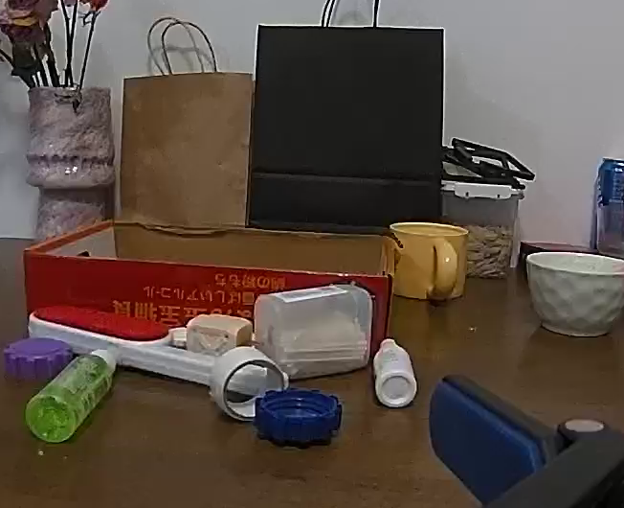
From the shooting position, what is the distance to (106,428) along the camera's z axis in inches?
16.90

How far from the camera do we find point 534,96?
1004 mm

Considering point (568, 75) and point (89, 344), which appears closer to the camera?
point (89, 344)

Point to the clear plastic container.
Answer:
[315,331]

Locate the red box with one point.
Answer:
(200, 288)

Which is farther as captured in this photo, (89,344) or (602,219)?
(602,219)

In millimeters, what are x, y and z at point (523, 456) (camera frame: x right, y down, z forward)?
(33, 31, 103)

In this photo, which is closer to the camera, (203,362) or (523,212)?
(203,362)

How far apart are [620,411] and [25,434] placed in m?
0.42

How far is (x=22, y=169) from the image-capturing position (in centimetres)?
111.1

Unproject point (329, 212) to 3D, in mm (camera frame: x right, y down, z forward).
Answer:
(24, -55, 946)

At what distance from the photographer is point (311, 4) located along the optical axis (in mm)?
1015

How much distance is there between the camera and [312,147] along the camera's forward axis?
37.03 inches

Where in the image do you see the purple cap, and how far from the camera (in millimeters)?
[34, 357], 501 millimeters

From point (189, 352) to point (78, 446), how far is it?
0.492ft

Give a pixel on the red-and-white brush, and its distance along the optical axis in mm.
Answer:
(114,331), 541 mm

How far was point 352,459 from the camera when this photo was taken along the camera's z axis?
41.4cm

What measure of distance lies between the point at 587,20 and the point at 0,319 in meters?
0.89

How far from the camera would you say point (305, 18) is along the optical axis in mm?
1020

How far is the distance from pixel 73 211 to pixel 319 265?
1.335 feet

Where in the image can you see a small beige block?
[214,335]

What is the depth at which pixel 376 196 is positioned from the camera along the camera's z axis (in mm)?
935

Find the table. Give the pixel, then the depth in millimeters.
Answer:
(200, 489), 366 millimeters
